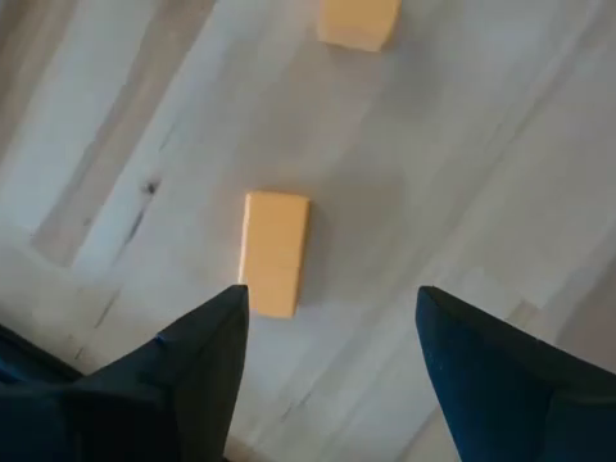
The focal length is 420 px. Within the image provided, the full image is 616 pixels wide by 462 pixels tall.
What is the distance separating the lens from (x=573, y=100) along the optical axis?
0.199m

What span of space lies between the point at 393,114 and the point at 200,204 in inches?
4.18

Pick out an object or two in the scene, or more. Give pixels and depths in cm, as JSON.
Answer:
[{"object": "orange bar block", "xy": [275, 252], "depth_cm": 20.3}]

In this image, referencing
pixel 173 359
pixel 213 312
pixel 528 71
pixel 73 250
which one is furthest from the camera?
pixel 73 250

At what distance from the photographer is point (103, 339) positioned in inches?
9.03

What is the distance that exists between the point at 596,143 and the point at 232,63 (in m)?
0.180

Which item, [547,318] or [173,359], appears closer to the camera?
[173,359]

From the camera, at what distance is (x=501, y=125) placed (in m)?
0.202

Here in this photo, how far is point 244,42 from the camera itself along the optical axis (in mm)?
198

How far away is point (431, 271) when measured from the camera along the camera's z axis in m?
0.217

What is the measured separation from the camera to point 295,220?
0.200m

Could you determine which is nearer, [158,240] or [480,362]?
[480,362]

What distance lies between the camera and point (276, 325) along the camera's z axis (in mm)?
225

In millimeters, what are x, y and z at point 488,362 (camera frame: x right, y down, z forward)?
(33, 24, 76)

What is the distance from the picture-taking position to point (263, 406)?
0.235 m

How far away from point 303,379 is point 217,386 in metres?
0.163

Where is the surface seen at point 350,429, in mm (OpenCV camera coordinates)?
(24, 113, 236)

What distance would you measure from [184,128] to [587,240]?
0.692 feet
